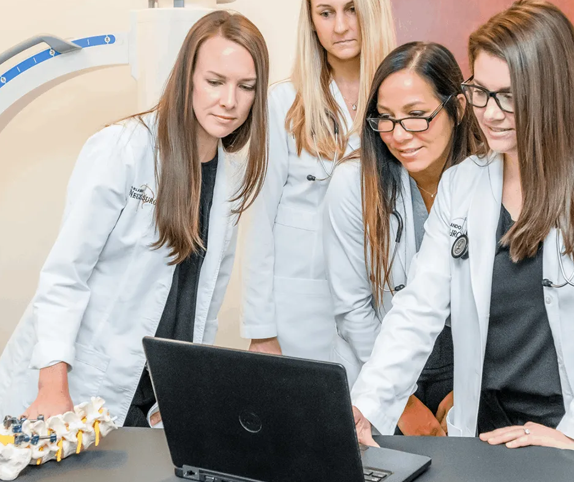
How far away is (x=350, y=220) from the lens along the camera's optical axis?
1992 millimetres

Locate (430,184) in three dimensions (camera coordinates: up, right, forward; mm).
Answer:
(139, 356, 1991)

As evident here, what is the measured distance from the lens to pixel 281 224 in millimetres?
2230

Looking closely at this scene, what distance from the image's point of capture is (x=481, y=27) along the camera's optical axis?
1573 millimetres

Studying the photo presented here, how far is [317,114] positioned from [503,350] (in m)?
0.83

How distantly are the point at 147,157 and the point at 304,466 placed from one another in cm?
87

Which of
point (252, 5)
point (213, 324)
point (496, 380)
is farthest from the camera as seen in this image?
point (252, 5)

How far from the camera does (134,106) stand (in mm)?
3092

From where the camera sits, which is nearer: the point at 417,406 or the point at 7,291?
the point at 417,406

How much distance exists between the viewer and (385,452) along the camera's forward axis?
1.26 metres

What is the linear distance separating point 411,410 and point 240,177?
681 millimetres

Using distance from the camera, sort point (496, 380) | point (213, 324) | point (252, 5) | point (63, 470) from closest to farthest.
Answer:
point (63, 470) → point (496, 380) → point (213, 324) → point (252, 5)

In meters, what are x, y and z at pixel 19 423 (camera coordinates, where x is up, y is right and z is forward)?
(-0.29, -0.42, 1.27)

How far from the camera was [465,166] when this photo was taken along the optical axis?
1719mm

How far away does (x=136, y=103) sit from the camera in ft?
10.1

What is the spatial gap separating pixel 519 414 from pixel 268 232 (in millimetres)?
876

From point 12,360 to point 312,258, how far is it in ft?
2.73

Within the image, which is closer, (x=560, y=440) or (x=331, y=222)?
(x=560, y=440)

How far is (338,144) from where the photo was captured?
2136 millimetres

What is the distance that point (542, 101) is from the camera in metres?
1.48

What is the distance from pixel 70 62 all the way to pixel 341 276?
978mm

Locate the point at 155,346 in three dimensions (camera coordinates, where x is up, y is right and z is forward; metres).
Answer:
(-0.15, -0.19, 1.18)

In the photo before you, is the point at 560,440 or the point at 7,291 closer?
the point at 560,440
